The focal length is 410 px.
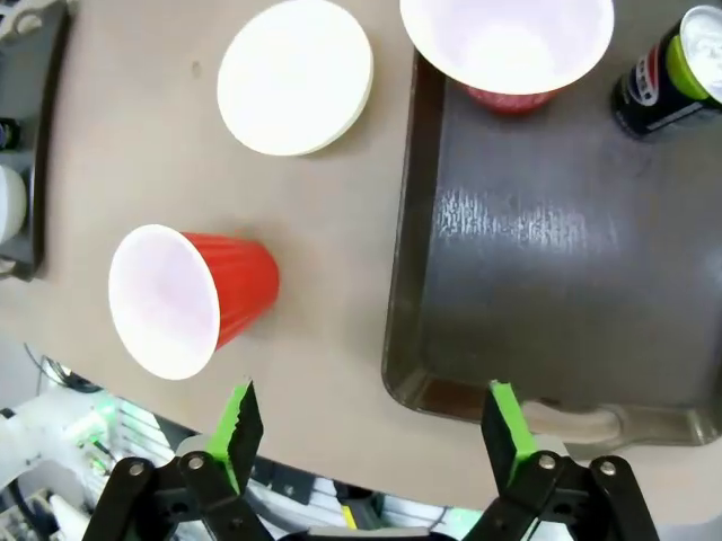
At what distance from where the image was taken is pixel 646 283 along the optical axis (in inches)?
9.48

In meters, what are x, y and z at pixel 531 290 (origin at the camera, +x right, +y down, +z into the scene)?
(0.113, 0.007, 0.266)

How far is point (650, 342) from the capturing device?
24.6 centimetres

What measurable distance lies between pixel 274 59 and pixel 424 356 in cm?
23.8

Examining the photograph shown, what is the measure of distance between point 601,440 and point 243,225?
0.326 metres

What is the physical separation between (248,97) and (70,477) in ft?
3.373

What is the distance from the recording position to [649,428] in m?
0.242

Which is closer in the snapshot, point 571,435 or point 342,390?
point 571,435

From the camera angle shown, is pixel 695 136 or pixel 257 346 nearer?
pixel 695 136

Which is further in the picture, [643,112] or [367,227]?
[367,227]

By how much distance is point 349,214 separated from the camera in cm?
29.8

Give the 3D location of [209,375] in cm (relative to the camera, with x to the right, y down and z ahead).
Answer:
(-14.9, 9.1, 36.1)

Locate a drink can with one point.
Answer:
(666, 73)

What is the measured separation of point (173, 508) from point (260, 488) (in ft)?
1.739

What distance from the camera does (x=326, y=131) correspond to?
0.802 ft

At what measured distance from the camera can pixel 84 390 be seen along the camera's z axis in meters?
0.600

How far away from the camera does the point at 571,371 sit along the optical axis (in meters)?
0.266

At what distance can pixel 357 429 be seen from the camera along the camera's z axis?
1.069 feet
